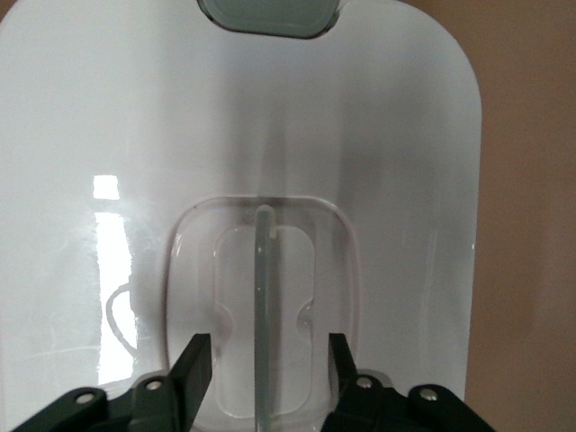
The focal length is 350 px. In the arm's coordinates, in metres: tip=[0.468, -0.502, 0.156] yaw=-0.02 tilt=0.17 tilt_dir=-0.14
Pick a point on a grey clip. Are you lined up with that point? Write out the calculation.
Grey clip: at (267, 16)
Spot straight below the gripper: (265, 335)
Error right in the image ≈ 0.007 m
Error up in the image ≈ 0.163 m
Image right, in the arm's axes = (cos(yaw), sin(yaw)) = (cos(-0.02), sin(-0.02)) = (1.000, -0.020)
Image up, in the arm's axes = (-sin(yaw), cos(yaw)) = (0.020, 1.000)
Move = error right × image right + error up × image up = 0.007 × (1.000, -0.020) + 0.163 × (0.020, 1.000) = (0.010, 0.163) m
New position = tip + move = (0.468, -0.502) + (0.010, 0.163) = (0.478, -0.339) m
Distance to move = √(0.010² + 0.163²) = 0.163 m
Lined up (within 0.02 m)? 0.163 ≥ 0.02, so no
